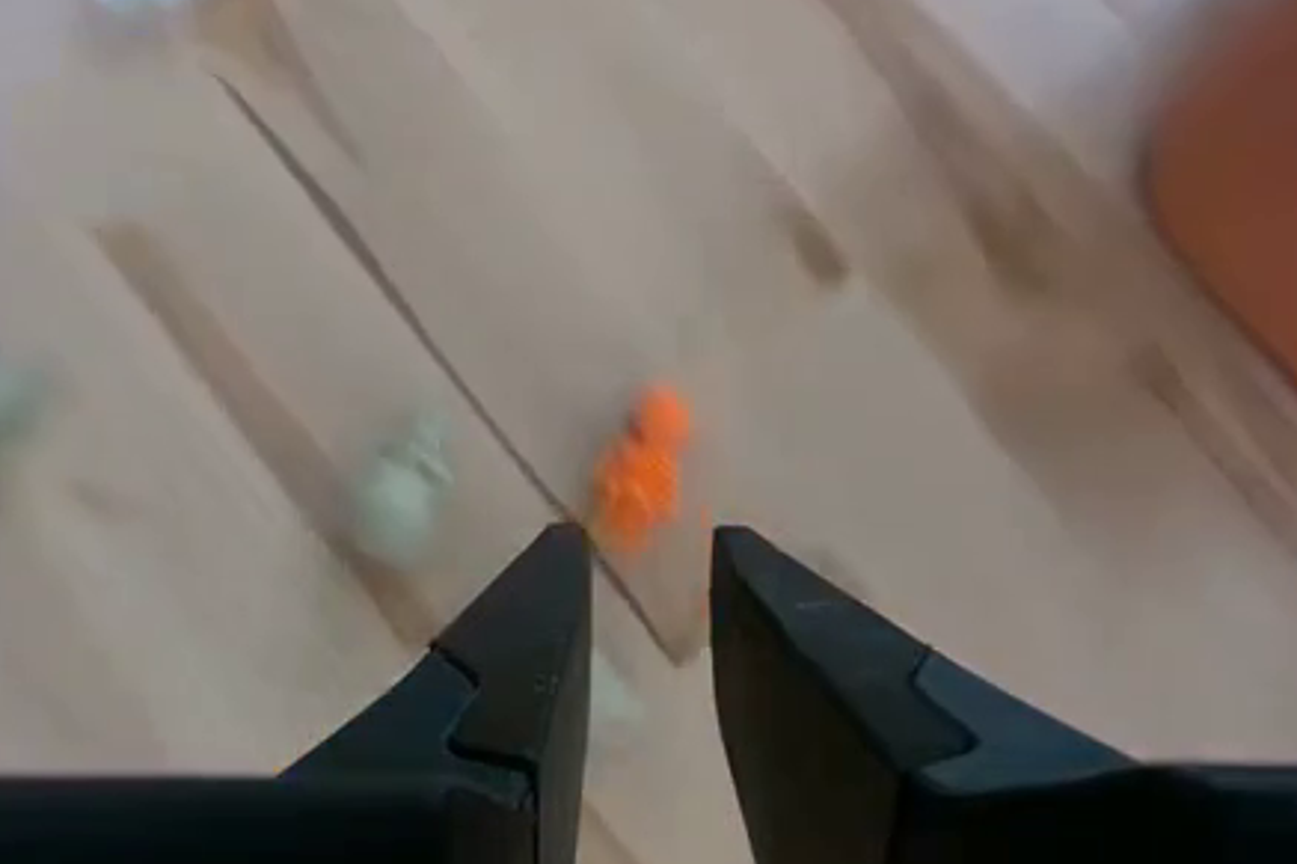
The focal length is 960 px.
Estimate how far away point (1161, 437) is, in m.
0.21
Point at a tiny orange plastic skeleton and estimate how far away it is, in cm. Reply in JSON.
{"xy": [636, 476], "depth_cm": 20.6}
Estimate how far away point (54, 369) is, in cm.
21.1
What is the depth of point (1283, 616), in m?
0.21
